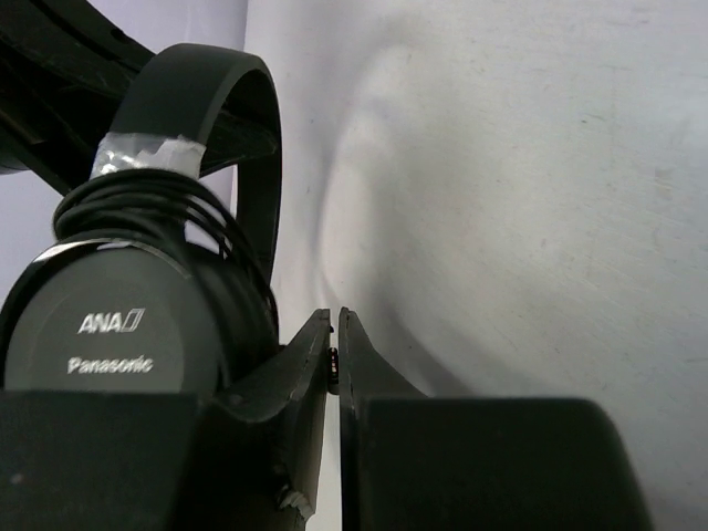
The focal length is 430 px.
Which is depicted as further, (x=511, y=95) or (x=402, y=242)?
(x=402, y=242)

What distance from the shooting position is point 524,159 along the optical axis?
111mm

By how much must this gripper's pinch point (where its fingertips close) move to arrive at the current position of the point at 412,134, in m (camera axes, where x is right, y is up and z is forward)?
(0.028, 0.069, 0.016)

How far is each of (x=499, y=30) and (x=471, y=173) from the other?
4.0 centimetres

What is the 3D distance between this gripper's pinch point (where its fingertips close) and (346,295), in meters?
0.074

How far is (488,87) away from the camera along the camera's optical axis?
125 mm

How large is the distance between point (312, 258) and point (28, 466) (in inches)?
9.95

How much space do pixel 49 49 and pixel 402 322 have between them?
0.177 metres

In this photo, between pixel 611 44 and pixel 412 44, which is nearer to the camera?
pixel 611 44

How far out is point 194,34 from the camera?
62.7 centimetres

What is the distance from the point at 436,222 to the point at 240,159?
120 mm

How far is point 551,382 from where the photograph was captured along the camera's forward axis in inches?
3.96

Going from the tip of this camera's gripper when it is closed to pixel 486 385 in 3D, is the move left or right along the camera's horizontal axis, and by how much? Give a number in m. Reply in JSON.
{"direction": "right", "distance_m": 0.043}

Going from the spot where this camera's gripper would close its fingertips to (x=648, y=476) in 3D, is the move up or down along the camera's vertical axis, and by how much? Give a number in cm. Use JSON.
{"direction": "down", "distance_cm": 2.1}

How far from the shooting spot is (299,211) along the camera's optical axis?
12.51 inches

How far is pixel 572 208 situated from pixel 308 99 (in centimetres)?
24.7

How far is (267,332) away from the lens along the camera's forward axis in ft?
0.422

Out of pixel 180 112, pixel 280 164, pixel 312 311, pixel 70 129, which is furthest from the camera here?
pixel 312 311

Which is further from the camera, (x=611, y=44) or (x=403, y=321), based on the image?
(x=403, y=321)

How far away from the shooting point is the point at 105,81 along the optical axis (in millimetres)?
183

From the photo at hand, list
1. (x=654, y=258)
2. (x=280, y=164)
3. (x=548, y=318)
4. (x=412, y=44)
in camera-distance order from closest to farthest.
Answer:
1. (x=654, y=258)
2. (x=548, y=318)
3. (x=412, y=44)
4. (x=280, y=164)

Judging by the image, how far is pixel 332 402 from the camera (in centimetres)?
7.3

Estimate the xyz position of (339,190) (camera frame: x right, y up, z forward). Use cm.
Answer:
(-0.8, 4.5, 23.8)

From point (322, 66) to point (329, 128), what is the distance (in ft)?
0.162

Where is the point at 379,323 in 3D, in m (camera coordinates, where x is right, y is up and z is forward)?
(0.011, -0.022, 0.187)

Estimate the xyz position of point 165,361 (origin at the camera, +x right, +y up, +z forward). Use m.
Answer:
(-0.048, -0.023, 0.110)

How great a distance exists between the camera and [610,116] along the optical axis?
8.9 cm
